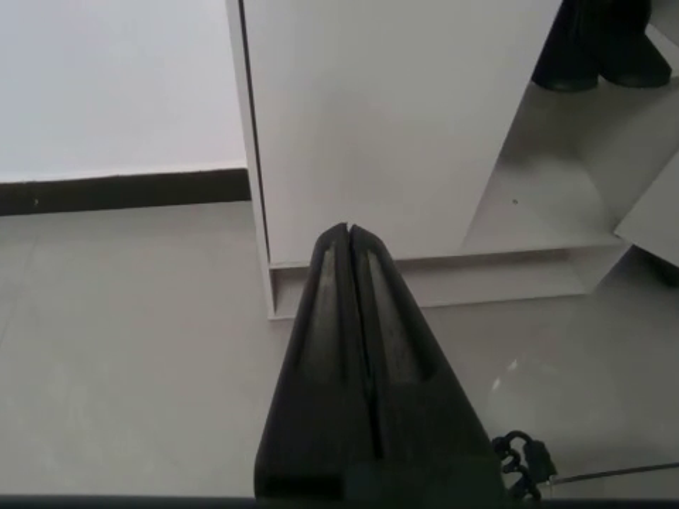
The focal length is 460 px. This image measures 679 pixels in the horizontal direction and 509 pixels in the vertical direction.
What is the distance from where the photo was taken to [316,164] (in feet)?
1.62

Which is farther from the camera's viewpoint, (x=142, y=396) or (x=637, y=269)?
(x=637, y=269)

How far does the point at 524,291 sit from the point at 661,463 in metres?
0.30

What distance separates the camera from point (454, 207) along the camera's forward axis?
57.6cm

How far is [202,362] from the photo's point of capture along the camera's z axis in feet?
2.25

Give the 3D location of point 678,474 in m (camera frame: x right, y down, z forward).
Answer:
(0.465, 0.303, 0.651)

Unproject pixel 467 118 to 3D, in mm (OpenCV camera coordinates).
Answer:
(129, -139, 477)

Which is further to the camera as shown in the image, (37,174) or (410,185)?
(37,174)

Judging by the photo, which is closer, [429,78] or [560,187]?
[429,78]

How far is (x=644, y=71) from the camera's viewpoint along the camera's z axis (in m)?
0.53

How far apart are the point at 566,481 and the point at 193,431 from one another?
515 millimetres

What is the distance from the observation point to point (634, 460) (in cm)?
65.3

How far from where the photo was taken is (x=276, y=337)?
719mm

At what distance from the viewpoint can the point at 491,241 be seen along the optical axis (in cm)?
68.0

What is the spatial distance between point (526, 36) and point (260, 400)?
21.62 inches

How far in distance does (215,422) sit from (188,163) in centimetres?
43.4

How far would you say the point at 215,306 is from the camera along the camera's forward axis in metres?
0.74

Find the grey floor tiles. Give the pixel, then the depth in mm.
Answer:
[72,352], 675 mm
